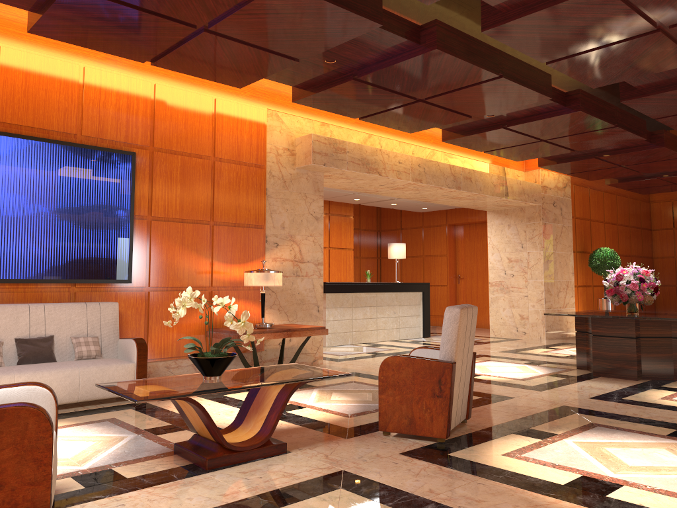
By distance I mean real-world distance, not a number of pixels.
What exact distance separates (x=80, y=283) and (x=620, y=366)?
618cm

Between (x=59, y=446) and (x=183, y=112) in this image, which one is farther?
(x=183, y=112)

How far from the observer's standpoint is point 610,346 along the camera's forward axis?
7.06 m

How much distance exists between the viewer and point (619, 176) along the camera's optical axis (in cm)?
1187

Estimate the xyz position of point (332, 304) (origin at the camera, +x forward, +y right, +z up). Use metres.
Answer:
(10.60, -0.10, -1.34)

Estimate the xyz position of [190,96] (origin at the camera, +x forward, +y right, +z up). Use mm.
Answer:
(7088, -1796, 1616)

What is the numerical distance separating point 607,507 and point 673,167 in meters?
9.69

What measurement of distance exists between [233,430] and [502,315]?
31.2 ft

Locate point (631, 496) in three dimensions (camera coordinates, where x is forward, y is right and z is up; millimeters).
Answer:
(3115, 1556, -1413)

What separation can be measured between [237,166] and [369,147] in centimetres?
218

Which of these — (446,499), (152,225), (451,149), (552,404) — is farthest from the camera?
(451,149)

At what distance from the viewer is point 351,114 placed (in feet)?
24.6

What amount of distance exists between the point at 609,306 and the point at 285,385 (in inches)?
436

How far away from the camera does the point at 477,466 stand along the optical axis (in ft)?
11.9

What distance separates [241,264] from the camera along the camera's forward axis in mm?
7426

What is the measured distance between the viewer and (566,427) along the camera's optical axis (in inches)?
181

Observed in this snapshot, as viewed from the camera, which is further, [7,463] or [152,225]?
[152,225]

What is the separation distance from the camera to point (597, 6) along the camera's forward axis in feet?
15.0

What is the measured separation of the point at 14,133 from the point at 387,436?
14.8 feet

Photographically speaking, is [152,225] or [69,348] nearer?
[69,348]

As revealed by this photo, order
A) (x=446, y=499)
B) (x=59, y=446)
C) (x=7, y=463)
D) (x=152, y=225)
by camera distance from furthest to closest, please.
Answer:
(x=152, y=225) > (x=59, y=446) > (x=446, y=499) > (x=7, y=463)

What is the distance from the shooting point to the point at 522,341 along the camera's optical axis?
11448mm

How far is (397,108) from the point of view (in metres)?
7.25
